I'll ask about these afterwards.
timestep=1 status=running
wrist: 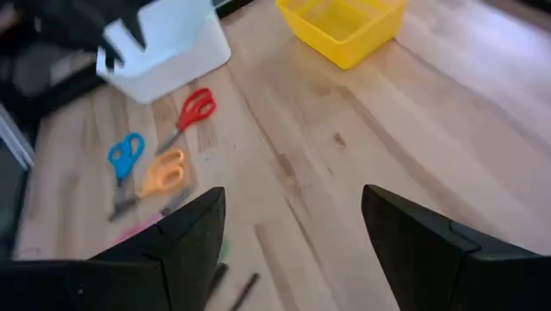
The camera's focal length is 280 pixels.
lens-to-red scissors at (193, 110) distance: 41.1 cm
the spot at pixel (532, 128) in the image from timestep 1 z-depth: 26.0 cm
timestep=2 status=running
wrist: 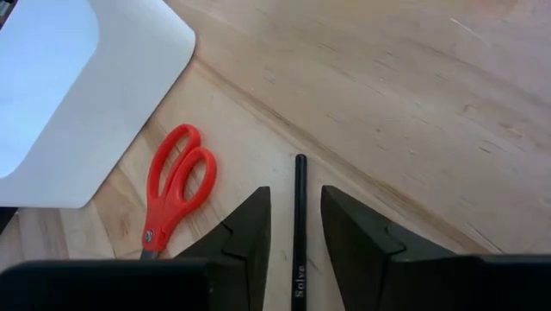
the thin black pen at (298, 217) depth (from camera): 12.1 cm
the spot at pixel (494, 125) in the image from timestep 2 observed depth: 9.4 cm
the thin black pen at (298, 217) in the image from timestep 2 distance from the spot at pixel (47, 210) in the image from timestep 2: 27.7 cm
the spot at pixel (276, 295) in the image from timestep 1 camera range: 25.4 cm
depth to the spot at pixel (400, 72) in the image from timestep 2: 11.8 cm
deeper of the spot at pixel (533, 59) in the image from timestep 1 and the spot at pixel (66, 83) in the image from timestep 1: the spot at pixel (66, 83) in the image from timestep 1
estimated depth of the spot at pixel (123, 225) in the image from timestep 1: 34.7 cm
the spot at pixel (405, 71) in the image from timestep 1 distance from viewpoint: 33.9 cm
